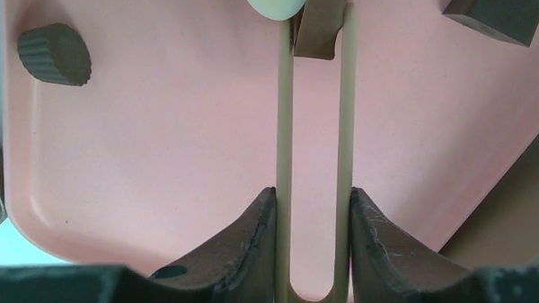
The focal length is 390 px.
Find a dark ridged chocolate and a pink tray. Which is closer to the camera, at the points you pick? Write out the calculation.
Dark ridged chocolate: at (53, 50), depth ≈ 14.7 cm
Pink tray: at (140, 149), depth ≈ 19.2 cm
Comparison: 14.7 < 19.2
Closer: dark ridged chocolate
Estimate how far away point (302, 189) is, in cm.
20.4
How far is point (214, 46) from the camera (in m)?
0.163
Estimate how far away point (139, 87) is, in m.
0.173
